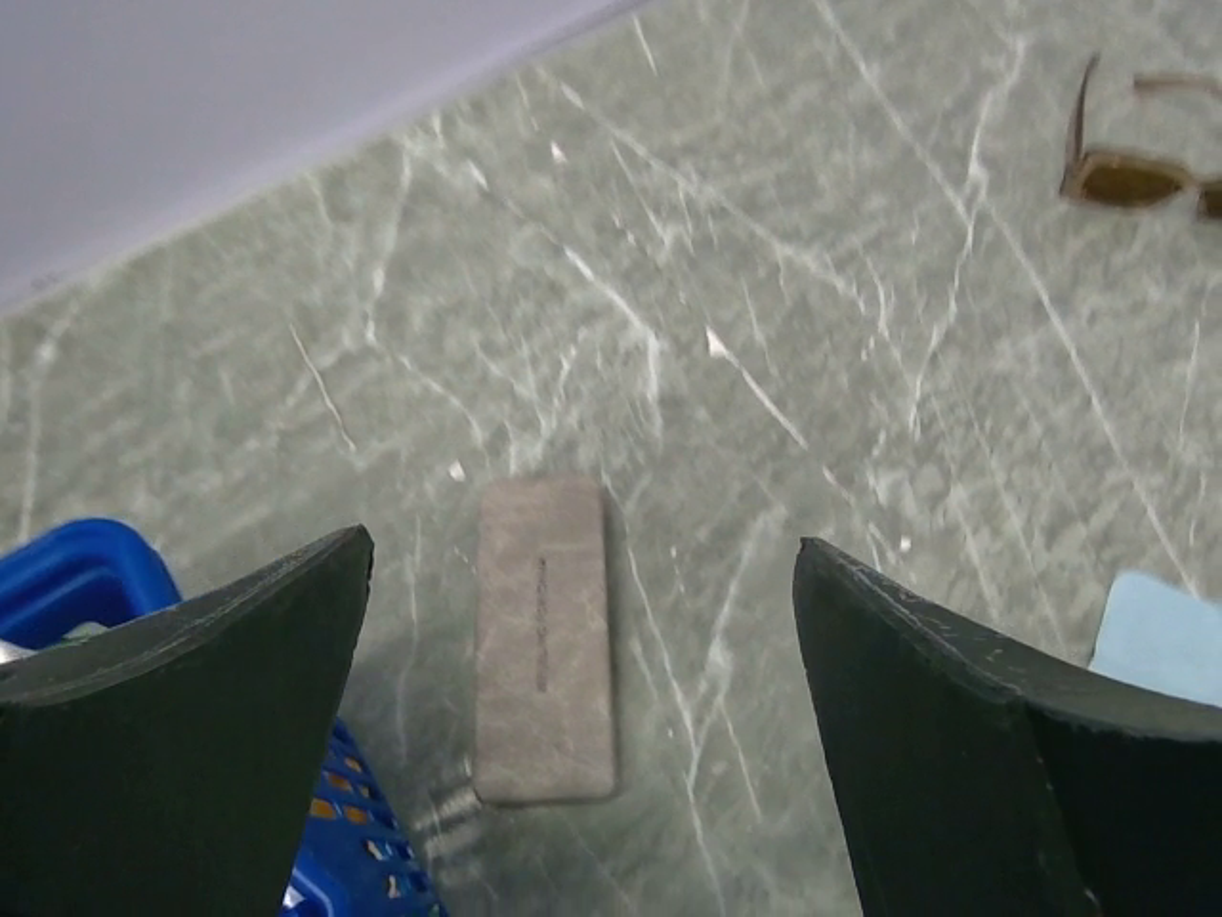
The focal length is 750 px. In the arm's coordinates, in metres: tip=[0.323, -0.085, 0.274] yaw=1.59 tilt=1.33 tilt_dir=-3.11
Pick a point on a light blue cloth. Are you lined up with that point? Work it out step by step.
Light blue cloth: at (1159, 635)
Where the gripper would land if lowered vertically: (627, 716)
Error right in the picture ≈ 0.279 m
Error up in the picture ≈ 0.042 m
Picture right, in the arm's axes = (cos(yaw), sin(yaw)) = (cos(1.59), sin(1.59)) = (-0.019, 1.000)
Picture up, in the arm's axes = (-sin(yaw), cos(yaw)) = (-1.000, -0.019)
Move = error right × picture right + error up × picture up = 0.279 × (-0.019, 1.000) + 0.042 × (-1.000, -0.019) = (-0.047, 0.278) m
Goal = tip + move = (0.323, -0.085) + (-0.047, 0.278) = (0.276, 0.193) m
Distance to move = √((-0.047)² + 0.278²) = 0.282 m
Lined up (within 0.02 m)? 0.282 ≥ 0.02, so no
